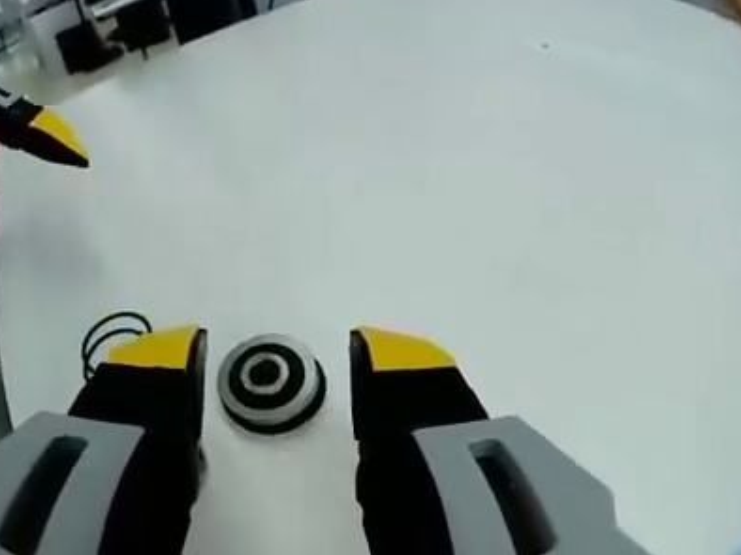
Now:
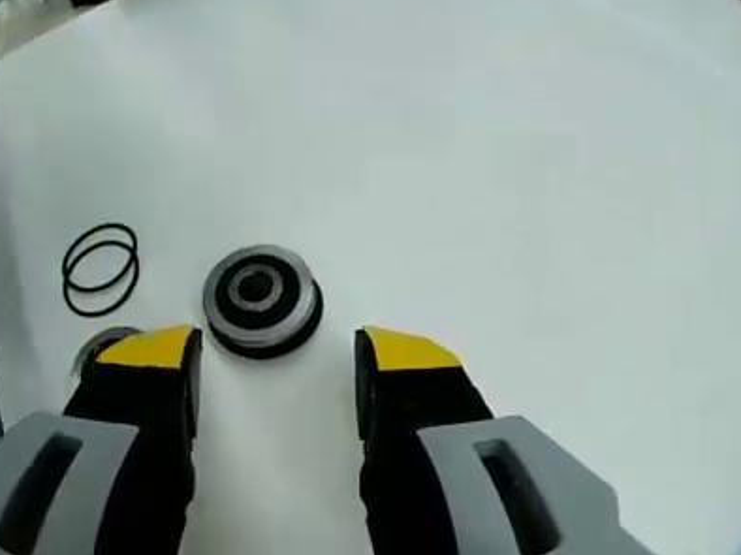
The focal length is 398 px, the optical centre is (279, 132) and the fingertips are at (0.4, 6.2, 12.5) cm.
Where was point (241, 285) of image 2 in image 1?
[252, 371]
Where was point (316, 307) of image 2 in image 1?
[320, 388]
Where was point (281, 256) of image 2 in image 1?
[286, 344]
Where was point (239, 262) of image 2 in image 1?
[249, 350]
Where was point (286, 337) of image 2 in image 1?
[292, 415]
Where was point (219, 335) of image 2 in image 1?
[232, 414]
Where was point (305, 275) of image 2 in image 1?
[308, 359]
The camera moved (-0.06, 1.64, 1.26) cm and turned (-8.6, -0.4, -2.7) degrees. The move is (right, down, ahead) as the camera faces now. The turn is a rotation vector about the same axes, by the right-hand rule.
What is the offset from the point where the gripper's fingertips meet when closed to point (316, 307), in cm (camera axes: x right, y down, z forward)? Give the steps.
Match in image 1: (320, 388)
Lens distortion: too large to triangulate
Estimated depth ≈ 13.7 cm
Right of the camera ≈ 1.4 cm
Down from the camera ≈ 6.5 cm
Offset = (right, down, depth) - fingertips = (1.4, 6.5, 13.7) - (0.4, 6.2, 12.5) = (1.0, 0.3, 1.2) cm
Would the fingertips close on that exact spot? maybe
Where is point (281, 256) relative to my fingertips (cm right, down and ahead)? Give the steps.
Match in image 1: (286, 344)
Lens distortion: too large to triangulate
Estimated depth ≈ 14.5 cm
Right of the camera ≈ 0.1 cm
Down from the camera ≈ 4.7 cm
Offset = (right, down, depth) - fingertips = (0.1, 4.7, 14.5) - (0.4, 6.2, 12.5) = (-0.3, -1.5, 2.0) cm
Would the fingertips close on that exact spot? no
